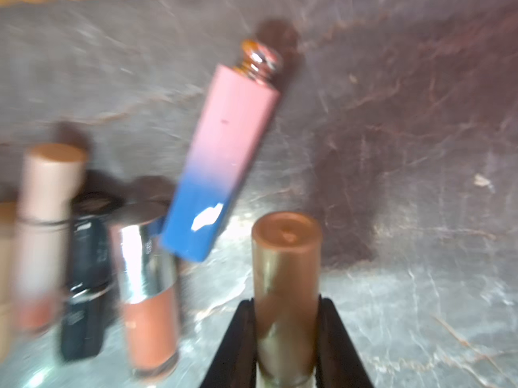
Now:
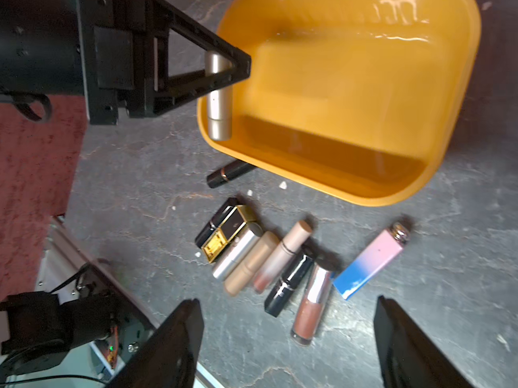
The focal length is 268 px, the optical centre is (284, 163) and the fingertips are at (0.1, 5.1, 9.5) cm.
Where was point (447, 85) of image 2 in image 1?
out of view
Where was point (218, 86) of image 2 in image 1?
out of view
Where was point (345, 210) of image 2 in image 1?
[136, 75]
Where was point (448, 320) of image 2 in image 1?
[392, 194]
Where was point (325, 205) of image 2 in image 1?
[89, 85]
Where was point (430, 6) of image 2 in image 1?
out of view
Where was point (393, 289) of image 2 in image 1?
[286, 189]
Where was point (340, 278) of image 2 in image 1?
[172, 225]
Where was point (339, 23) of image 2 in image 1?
out of view
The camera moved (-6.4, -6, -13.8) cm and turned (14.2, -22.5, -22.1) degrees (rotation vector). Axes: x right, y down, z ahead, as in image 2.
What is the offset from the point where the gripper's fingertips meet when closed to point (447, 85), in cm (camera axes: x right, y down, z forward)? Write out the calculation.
In image 1: out of view, so can't triangulate
Estimated depth: about 22.9 cm
Right of the camera: about 14.0 cm
Down from the camera: about -6.2 cm
Offset = (right, down, depth) - fingertips = (14.0, -6.2, 22.9) - (0.1, 5.1, 9.5) = (13.9, -11.3, 13.4) cm
Would closing now pinch that exact spot? no
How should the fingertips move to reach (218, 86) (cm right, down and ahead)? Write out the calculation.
In image 1: out of view, so can't triangulate
Estimated depth: about 19.3 cm
Right of the camera: about -4.8 cm
Down from the camera: about -5.2 cm
Offset = (right, down, depth) - fingertips = (-4.8, -5.2, 19.3) - (0.1, 5.1, 9.5) = (-4.9, -10.3, 9.8) cm
Would closing now pinch that exact spot? no
